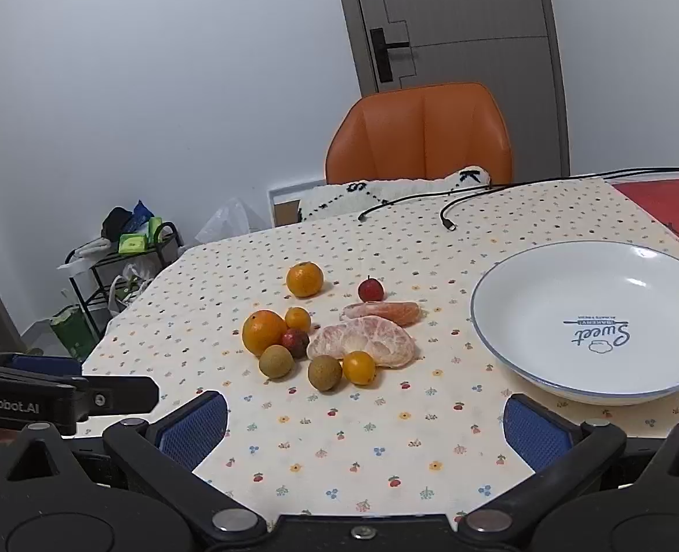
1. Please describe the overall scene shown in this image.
A table with a patterned covering holds a group of small fruits and peeled citrus pieces beside a large round dish. A chair and a closed door are visible behind the table, and a small rack with assorted items stands to the left. Parts of a robotic gripper appear along the lower edge of the view.
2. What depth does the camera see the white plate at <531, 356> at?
Seen from the camera, the white plate at <531, 356> lies at a depth of 29.5 centimeters.
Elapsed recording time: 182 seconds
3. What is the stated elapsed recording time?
The stated elapsed recording time is 182 seconds.
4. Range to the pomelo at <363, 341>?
The depth of the pomelo at <363, 341> is 34.8 centimeters.
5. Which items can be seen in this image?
The image shows assorted fruits, a round dish, cables, a table, a chair, a door, a rack with various items and parts of a gripper.
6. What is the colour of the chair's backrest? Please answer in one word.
Orange
